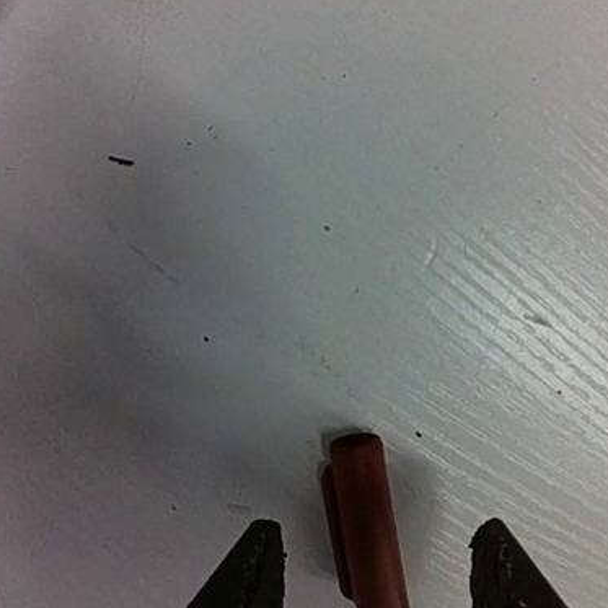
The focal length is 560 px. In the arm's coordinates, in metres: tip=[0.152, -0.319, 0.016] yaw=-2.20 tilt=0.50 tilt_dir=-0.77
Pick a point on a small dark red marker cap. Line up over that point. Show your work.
Small dark red marker cap: pixel (365, 525)
Going straight down, the gripper lands at: (381, 515)
Offset right in the image ~ -0.003 m
Offset up in the image ~ -0.002 m
Image right, in the arm's axes = (cos(yaw), sin(yaw)) = (cos(-2.20), sin(-2.20)) = (-0.589, -0.808)
Image up, in the arm's axes = (-sin(yaw), cos(yaw)) = (0.808, -0.589)
Move = offset right * image right + offset up * image up = -0.003 * (-0.589, -0.808) + (-0.002) * (0.808, -0.589) = (0.000, 0.004) m
New position = tip + move = (0.152, -0.319) + (0.000, 0.004) = (0.152, -0.315) m
Distance to move = sqrt(0.000**2 + 0.004**2) = 0.004 m
Already lined up (within 0.02 m)? 0.004 < 0.02, so yes
